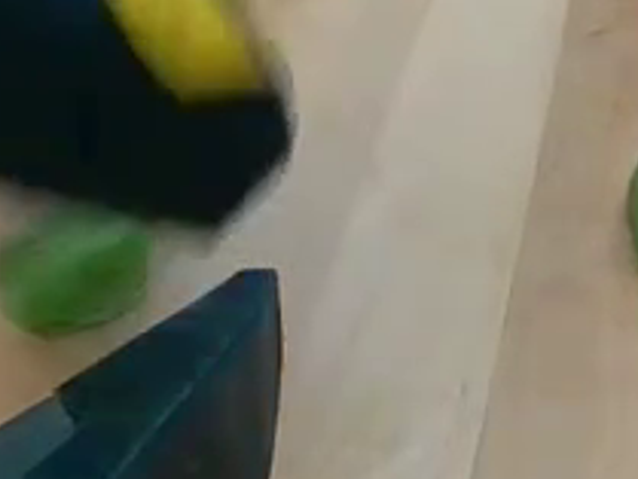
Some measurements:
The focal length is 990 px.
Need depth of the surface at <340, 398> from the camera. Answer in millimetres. 241 millimetres.
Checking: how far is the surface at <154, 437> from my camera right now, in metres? 0.070 metres.
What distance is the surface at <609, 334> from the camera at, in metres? 0.255 metres.
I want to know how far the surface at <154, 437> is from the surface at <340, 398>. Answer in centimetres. 17.4 centimetres.
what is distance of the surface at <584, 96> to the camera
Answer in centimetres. 30.8 centimetres.
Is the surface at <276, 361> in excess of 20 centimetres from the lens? No.
